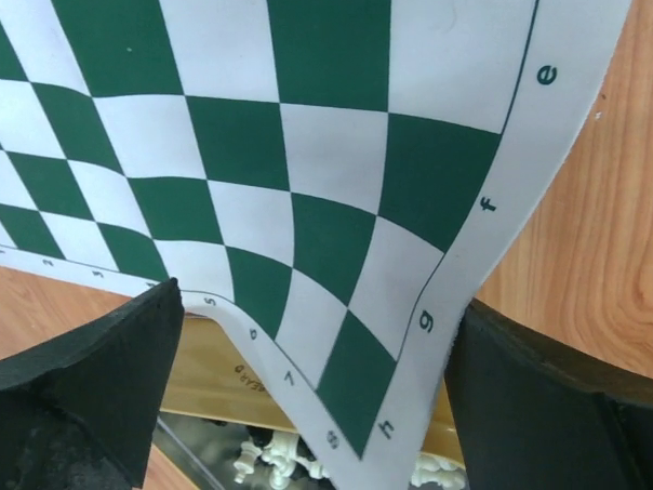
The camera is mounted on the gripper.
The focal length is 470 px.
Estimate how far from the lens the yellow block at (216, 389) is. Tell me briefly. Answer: Maybe 0.218 meters.
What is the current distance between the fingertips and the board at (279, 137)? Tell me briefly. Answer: 0.054 meters away.
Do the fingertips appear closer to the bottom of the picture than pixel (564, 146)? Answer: Yes.
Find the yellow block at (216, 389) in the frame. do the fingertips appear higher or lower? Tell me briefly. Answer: The fingertips are higher in the frame.
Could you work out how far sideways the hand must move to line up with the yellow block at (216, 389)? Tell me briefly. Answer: It's 0.043 meters left.
